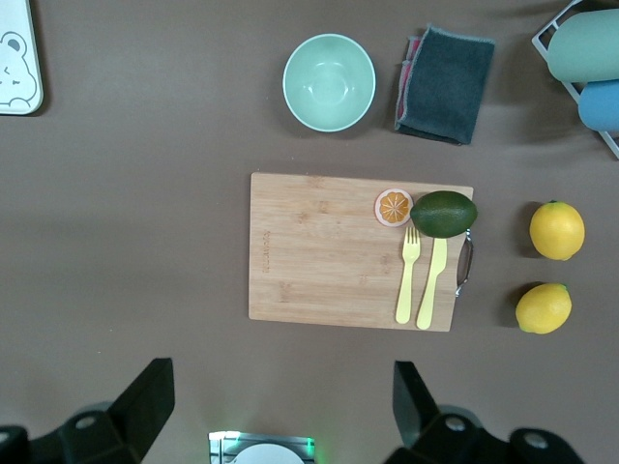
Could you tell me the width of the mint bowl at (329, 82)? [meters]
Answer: Around 0.121 meters
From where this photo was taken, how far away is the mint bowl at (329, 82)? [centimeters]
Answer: Around 51.7 centimeters
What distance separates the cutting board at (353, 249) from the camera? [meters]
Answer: Around 0.575 meters
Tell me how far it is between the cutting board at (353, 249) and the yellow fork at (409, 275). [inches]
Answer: Around 3.8 inches
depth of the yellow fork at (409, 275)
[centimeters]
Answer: Around 57.9 centimeters
